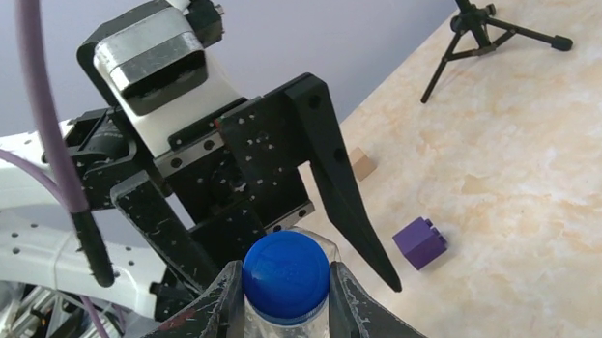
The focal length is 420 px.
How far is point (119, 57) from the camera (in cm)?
17.5
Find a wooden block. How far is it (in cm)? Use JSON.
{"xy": [362, 164], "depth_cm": 58.7}
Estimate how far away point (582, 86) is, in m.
0.45
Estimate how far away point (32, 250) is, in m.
0.42
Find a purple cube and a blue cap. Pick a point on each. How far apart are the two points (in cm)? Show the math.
Purple cube: pixel (419, 240), depth ≈ 42.2 cm
Blue cap: pixel (285, 275), depth ≈ 13.4 cm
Offset in the image plane ≈ 12.5 cm
Depth offset = 42.2 - 13.4 = 28.8 cm
Total distance = sqrt(offset in the image plane^2 + depth offset^2) = sqrt(12.5^2 + 28.8^2) = 31.4 cm
